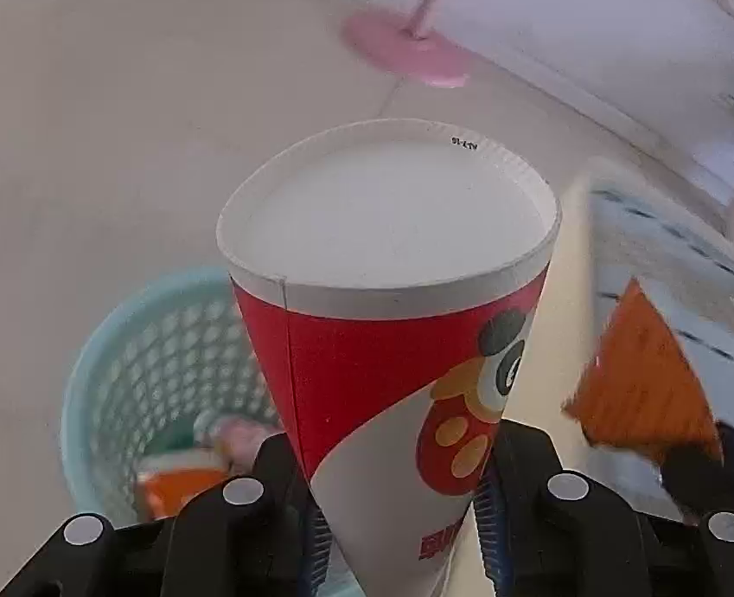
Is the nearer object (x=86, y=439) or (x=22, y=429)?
(x=86, y=439)

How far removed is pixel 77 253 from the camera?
655 mm

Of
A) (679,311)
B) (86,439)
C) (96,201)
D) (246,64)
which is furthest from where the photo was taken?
(246,64)

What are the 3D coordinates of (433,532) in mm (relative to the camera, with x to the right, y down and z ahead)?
(11, 41, 86)

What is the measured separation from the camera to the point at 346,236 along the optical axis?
0.204 ft

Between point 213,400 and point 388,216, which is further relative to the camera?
point 213,400

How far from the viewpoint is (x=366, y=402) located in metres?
0.07

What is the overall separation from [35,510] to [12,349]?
0.20m

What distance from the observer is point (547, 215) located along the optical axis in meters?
0.06

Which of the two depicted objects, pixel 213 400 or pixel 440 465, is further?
pixel 213 400

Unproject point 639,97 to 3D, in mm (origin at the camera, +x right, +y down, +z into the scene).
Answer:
(864, -633, 1449)

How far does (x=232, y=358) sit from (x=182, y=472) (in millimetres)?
117

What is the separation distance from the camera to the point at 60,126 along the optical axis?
77.1 centimetres

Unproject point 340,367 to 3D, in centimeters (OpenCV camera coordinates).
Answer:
(-0.3, 0.8, 6.3)

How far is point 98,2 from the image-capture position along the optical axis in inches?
40.67

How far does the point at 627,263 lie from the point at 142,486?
0.45m

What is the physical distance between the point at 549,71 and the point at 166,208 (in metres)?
1.28

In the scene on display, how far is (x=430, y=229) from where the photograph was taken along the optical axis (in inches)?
2.42

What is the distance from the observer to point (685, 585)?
0.06 metres

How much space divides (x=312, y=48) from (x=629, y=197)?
995 mm

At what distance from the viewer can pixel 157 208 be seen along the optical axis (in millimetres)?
749

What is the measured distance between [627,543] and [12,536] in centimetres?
58.5

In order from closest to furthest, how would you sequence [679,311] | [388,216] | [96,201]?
1. [388,216]
2. [679,311]
3. [96,201]
